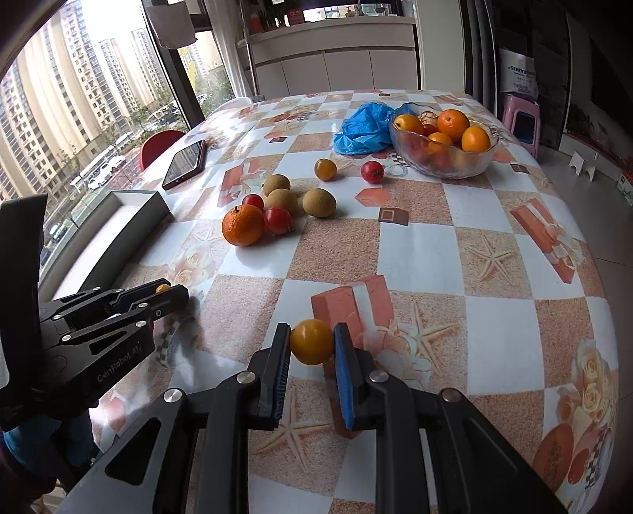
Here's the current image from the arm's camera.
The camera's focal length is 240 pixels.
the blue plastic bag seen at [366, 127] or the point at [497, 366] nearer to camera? point at [497, 366]
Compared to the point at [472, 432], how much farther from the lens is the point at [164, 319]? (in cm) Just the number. 12.8
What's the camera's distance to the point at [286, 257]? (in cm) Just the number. 18.8
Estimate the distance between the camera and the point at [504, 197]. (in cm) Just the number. 18.2
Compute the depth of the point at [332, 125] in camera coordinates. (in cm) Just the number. 34.3
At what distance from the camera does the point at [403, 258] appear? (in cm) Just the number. 16.8
